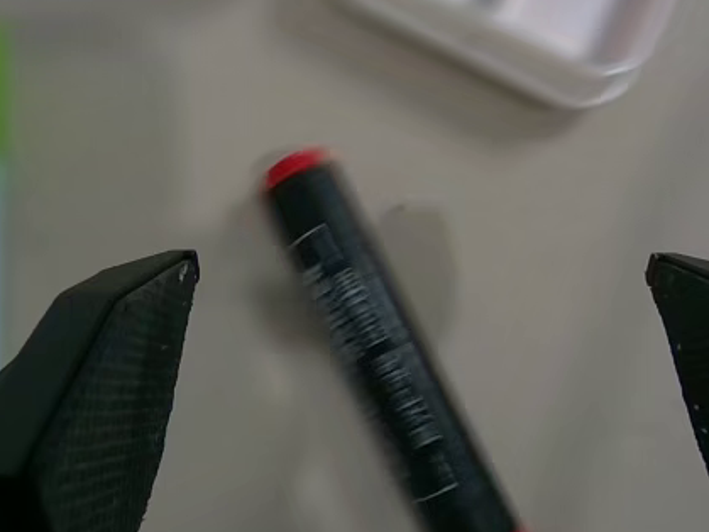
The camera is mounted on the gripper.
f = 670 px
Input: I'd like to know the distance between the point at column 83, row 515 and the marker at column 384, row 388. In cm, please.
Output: 7.6 centimetres
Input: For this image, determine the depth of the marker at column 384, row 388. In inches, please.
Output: 5.3 inches
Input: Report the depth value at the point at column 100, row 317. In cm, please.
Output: 7.3 centimetres
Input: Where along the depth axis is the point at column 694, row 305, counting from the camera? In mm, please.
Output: 88 millimetres
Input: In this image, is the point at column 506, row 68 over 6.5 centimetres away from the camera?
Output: Yes
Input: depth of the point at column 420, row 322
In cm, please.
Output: 14.5 centimetres
